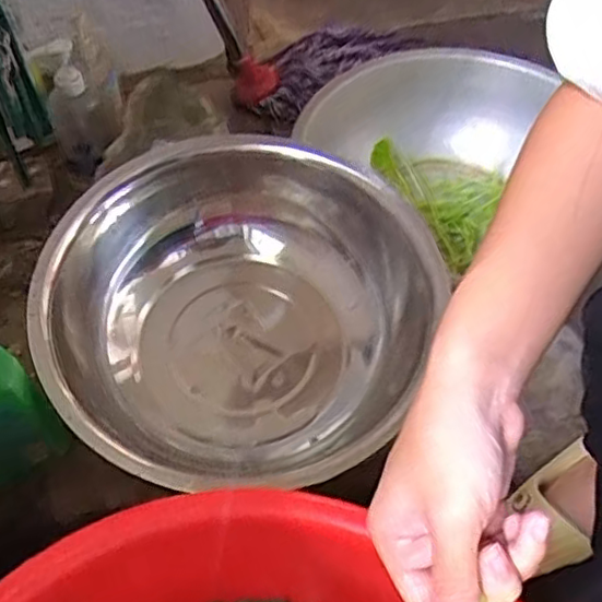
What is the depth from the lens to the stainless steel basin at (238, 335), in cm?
62.7
